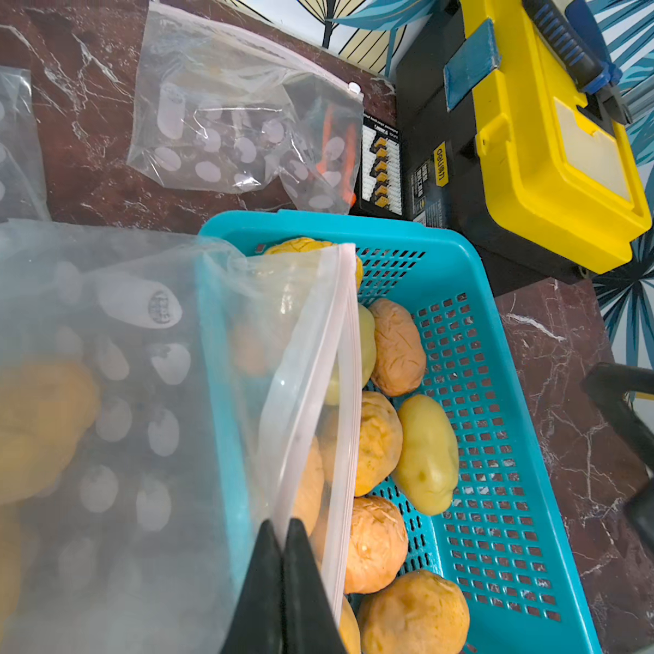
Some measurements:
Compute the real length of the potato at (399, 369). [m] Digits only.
0.080
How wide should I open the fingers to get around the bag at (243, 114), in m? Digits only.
0.252
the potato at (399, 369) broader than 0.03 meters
yes
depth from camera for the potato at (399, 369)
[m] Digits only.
0.328
